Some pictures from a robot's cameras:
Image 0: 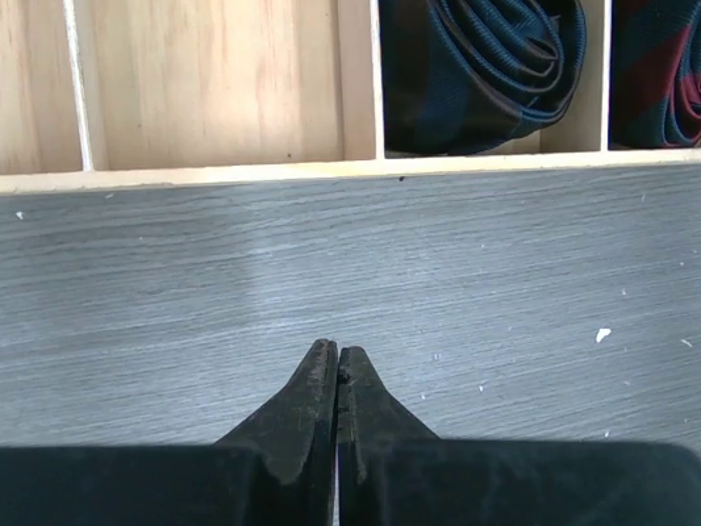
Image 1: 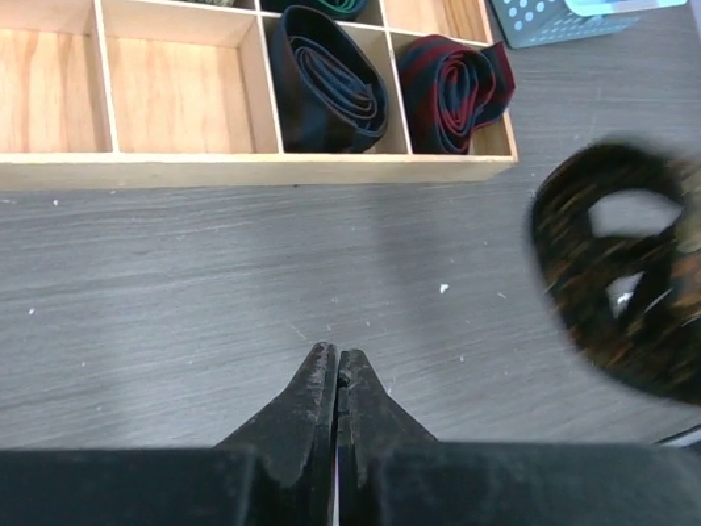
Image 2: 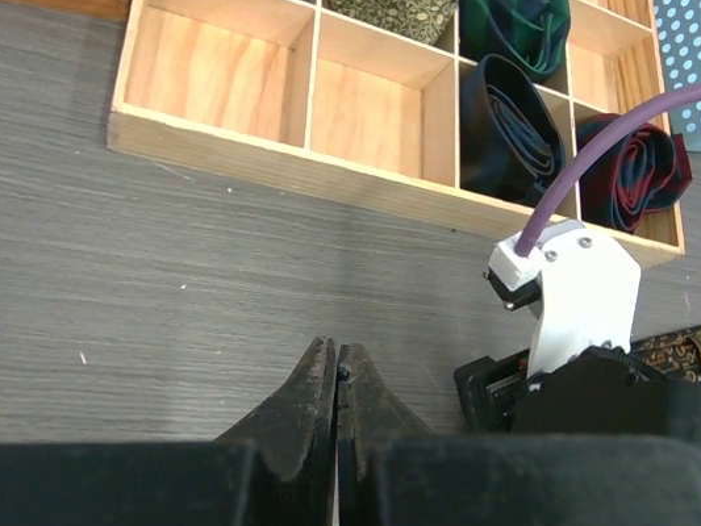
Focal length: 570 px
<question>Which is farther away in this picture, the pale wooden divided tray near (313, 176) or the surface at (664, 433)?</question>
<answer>The pale wooden divided tray near (313, 176)</answer>
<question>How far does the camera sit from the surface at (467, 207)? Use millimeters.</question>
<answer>399mm</answer>
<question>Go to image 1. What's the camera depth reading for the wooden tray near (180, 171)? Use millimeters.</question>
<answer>378mm</answer>
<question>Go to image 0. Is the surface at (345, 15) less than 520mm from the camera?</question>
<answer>Yep</answer>
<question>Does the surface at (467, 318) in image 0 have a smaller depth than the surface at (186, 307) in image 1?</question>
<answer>Yep</answer>
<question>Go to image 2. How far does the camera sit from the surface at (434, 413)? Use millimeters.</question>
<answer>387mm</answer>
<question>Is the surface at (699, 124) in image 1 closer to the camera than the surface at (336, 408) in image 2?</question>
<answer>Nope</answer>
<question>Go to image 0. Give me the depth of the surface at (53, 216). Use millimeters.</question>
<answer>238mm</answer>
